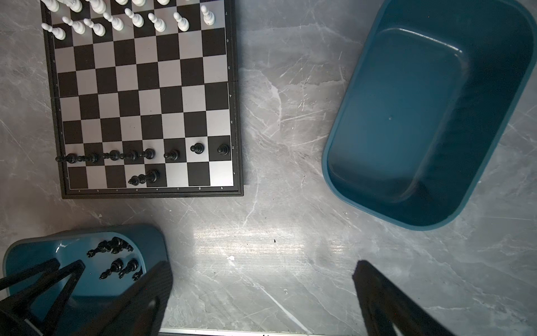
[request] If you compare how far the white pawn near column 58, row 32 and the board near column 144, row 86 are from the gripper's fingertips, which one is closer?
[reply] the board
[request] Compared with the white pawn, which side is the teal plastic tray near column 446, row 63 on in the image, left or right?
[reply] right
